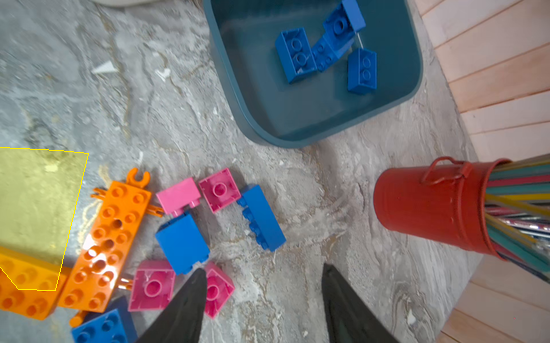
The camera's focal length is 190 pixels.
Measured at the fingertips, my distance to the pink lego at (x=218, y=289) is 4.4 inches.
